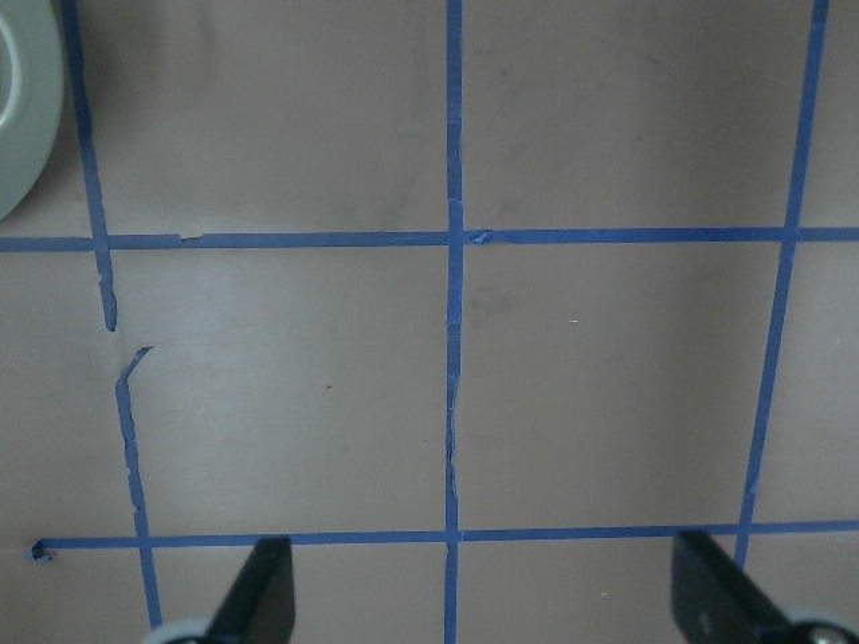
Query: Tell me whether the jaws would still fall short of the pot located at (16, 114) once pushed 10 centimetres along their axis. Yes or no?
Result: Yes
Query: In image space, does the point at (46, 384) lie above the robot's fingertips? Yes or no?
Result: Yes.
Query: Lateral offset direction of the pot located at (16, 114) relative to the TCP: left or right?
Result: Left, no doubt.
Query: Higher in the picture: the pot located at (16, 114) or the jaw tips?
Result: The pot located at (16, 114) is higher in the picture.
